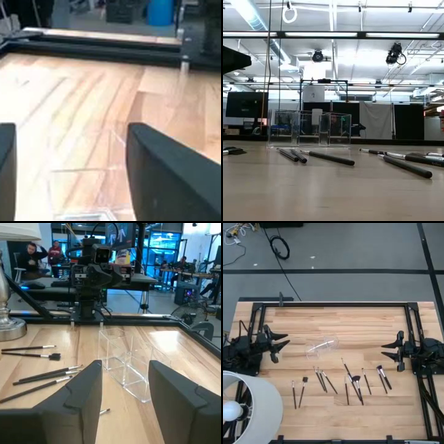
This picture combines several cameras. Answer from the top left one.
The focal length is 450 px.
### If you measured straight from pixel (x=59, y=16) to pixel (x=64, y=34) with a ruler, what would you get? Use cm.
166.9

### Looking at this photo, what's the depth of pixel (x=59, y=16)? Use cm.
250.9

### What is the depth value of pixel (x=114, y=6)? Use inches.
90.1

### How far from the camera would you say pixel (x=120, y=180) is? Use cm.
45.3

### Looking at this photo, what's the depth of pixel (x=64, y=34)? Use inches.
35.3

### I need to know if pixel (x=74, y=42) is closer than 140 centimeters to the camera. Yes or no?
Yes.

